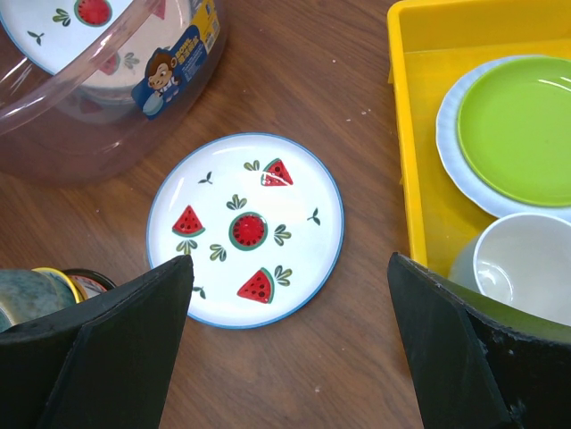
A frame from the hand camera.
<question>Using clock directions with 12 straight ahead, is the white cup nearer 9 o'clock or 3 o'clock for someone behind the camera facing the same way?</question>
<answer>3 o'clock.</answer>
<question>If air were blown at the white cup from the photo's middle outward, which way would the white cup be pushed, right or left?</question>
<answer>Right.</answer>
